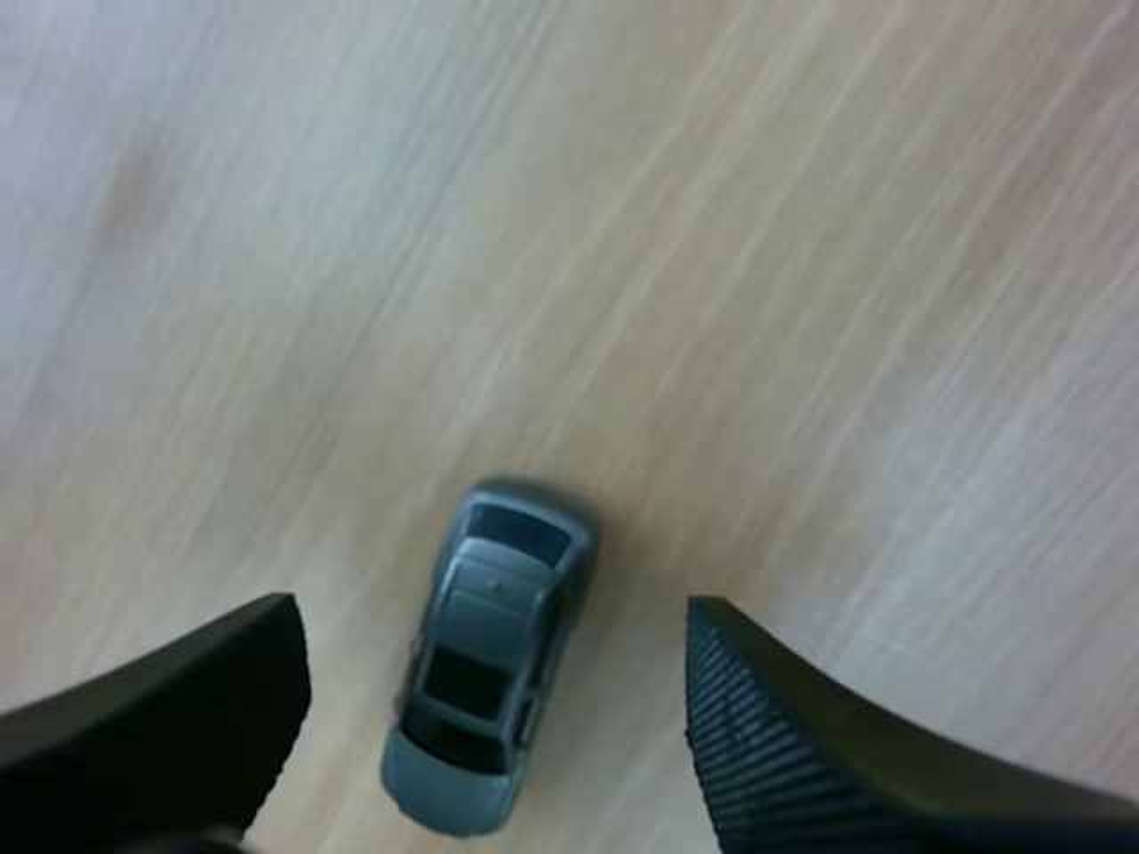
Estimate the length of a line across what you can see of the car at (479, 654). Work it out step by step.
Actual span ≈ 2.5 cm
Edge pixels: (419, 635), (553, 679)
Span in the image = √((553 − 419)² + (679 − 635)²) = 141 px
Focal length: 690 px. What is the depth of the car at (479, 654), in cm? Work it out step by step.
Distance from the camera = focal length × actual span ÷ span in the image = 690 × 2.5 ÷ 141 = 12.2 cm
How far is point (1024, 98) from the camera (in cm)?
10.8
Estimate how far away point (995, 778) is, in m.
0.060
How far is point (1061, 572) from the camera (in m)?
0.122
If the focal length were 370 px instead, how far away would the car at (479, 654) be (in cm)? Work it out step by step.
Distance from the camera = focal length × actual span ÷ span in the image = 370 × 2.5 ÷ 141 = 6.6 cm
